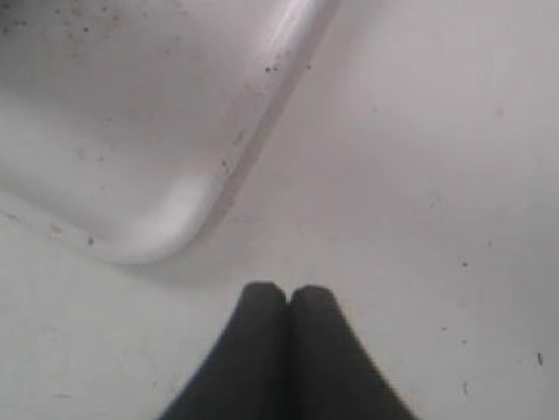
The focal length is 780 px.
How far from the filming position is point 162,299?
1.039 ft

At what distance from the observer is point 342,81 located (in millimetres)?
340

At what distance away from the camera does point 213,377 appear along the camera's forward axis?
3.56 inches

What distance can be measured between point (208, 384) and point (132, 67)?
0.256 m

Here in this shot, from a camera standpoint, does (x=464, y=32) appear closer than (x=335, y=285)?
No

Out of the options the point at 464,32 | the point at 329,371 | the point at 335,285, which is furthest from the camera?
the point at 464,32

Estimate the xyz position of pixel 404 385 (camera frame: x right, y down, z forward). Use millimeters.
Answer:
(50, 70, 323)

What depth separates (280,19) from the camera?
33.6 cm

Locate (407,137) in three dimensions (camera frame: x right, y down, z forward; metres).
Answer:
(0.056, -0.032, 0.339)

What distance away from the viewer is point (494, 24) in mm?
353

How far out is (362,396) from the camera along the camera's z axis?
8.8cm

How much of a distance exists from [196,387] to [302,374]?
1.3 cm

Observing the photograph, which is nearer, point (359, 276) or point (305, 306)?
point (305, 306)

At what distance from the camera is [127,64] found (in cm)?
32.6

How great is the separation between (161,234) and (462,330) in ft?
0.427

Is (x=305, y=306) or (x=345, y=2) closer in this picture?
(x=305, y=306)

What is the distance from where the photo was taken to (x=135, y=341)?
1.027ft

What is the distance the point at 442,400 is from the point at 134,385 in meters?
0.123

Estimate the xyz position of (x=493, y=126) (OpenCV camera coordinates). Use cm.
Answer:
(9.5, -3.7, 34.5)

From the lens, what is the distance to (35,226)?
1.033 feet

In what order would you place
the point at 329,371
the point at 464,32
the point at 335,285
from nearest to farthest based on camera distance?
1. the point at 329,371
2. the point at 335,285
3. the point at 464,32

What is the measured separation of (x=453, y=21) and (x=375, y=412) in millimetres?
295

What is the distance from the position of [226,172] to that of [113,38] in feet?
0.247
